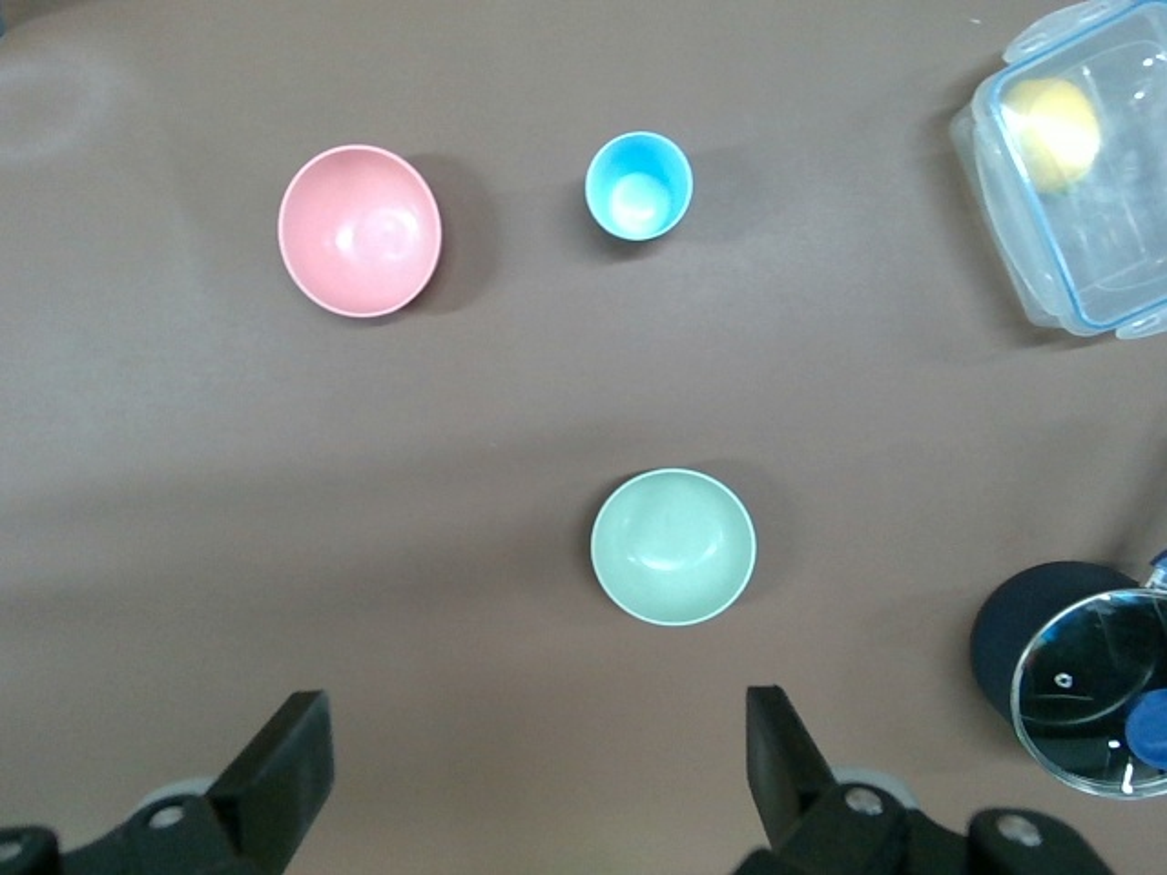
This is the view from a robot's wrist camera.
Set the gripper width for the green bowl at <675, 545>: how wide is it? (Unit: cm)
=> ~14.0cm.
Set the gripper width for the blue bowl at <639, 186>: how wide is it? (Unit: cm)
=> ~8.3cm.
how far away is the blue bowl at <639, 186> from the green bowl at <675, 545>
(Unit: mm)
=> ~309mm.
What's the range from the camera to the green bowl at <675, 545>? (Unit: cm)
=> ~63.1cm.
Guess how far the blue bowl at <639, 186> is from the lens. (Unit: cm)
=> ~57.9cm.
